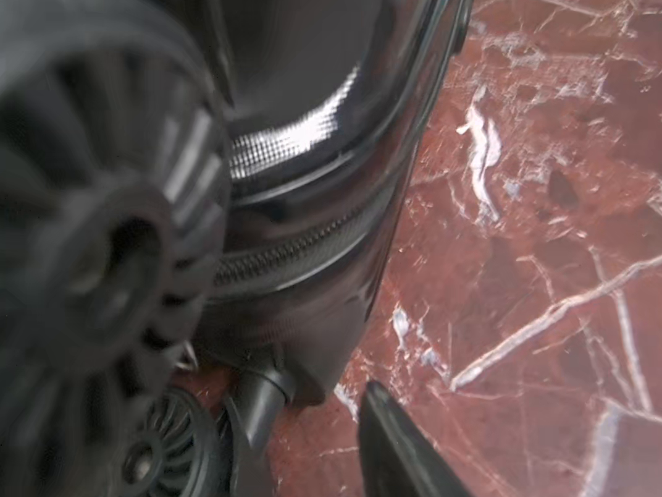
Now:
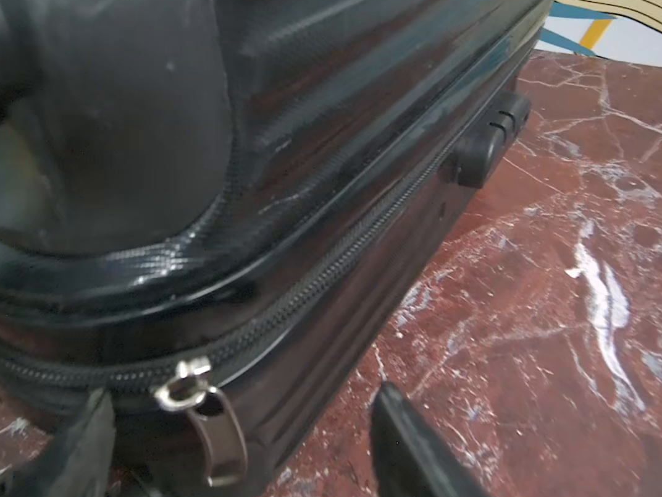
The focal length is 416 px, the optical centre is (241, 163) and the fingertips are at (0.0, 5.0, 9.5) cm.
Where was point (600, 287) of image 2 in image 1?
[481, 137]
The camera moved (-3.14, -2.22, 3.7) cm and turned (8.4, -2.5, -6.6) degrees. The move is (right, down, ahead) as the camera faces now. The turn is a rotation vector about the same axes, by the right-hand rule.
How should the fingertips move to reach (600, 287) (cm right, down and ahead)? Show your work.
Match in image 1: (481, 137)
Lens distortion: small
With the camera's turn undone = (481, 137) rotated by (-8.4, 2.5, 6.6) degrees = (505, 228)
Disparity in x = 505 - 600 = -95 px
Pixels from centre = 505 - 241 = 264 px
Depth = (focal length * move right - pixels from centre * move ahead) / disparity = (416 * (-3.14) - 264 * 3.7) / (-95) = (-1306.24 - 976.8) / (-95) = -2283.04 / (-95) = 24.0 cm
Right of the camera: about 20.8 cm
Down from the camera: about 6.7 cm
Offset = (right, down, depth) - fingertips = (20.8, 6.7, 24.0) - (0.0, 5.0, 9.5) = (20.8, 1.7, 14.5) cm
Would the fingertips close on that exact spot? no
